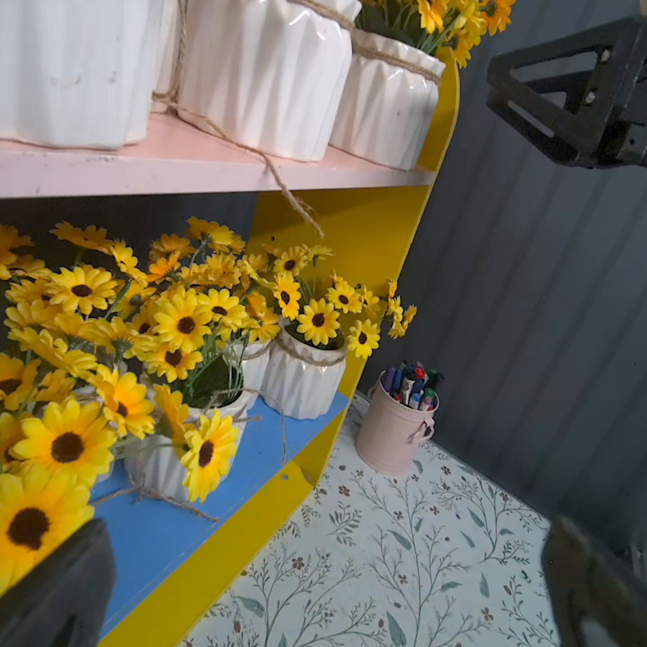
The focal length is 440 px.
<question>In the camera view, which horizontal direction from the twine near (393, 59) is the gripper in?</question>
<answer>left</answer>
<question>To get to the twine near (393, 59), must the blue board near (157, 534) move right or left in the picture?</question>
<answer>right</answer>
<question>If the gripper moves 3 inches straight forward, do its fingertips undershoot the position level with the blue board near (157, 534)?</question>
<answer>yes</answer>
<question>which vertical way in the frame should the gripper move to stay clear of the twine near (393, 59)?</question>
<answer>down</answer>
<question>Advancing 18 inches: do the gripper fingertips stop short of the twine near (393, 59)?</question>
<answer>no</answer>
